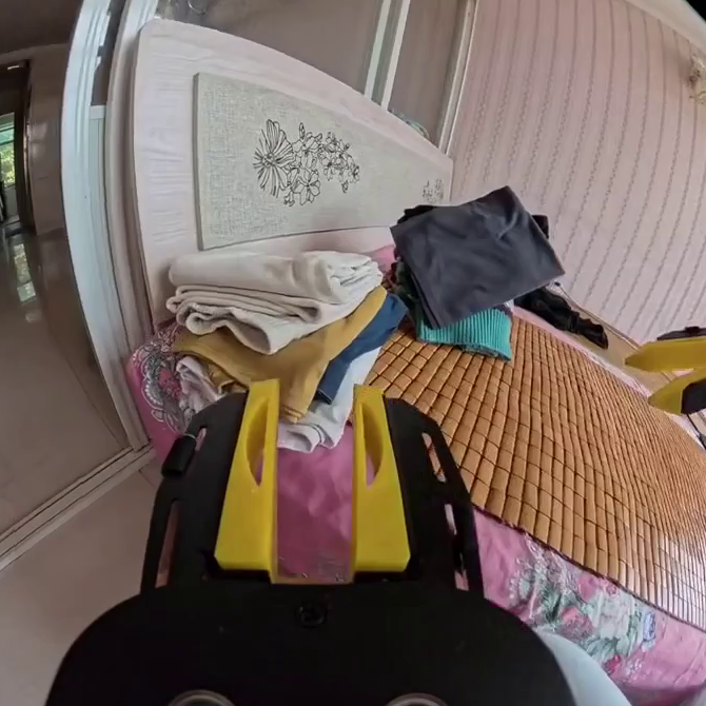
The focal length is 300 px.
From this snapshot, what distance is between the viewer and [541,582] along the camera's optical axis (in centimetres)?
23.7

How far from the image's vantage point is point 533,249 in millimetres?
577

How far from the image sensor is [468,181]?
1.83m

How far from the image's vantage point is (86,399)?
86.5 centimetres

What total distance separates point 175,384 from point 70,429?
0.85m

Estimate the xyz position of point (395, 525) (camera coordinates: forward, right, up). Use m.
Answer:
(0.067, 0.012, -0.043)

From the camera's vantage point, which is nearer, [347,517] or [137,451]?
[347,517]

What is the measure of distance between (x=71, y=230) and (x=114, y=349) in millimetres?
311

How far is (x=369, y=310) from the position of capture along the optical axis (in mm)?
461

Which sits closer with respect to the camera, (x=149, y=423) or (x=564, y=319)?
(x=149, y=423)

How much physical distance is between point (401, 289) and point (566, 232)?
180.1 cm

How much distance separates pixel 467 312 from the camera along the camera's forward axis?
1.986 feet

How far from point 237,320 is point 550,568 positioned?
1.618 ft

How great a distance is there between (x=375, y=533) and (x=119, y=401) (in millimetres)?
870

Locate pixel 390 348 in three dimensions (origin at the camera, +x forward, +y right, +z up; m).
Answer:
(0.575, 0.073, 0.010)

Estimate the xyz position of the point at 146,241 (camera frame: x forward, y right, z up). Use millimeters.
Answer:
(414, -346, 201)

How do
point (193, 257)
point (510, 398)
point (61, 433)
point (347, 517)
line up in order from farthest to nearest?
point (61, 433), point (510, 398), point (193, 257), point (347, 517)

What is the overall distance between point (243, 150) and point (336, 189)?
355 millimetres

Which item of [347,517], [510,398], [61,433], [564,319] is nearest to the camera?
[347,517]

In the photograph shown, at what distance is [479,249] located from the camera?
1.946ft

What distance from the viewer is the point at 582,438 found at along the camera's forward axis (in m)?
0.49

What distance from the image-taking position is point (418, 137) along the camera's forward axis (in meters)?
1.20
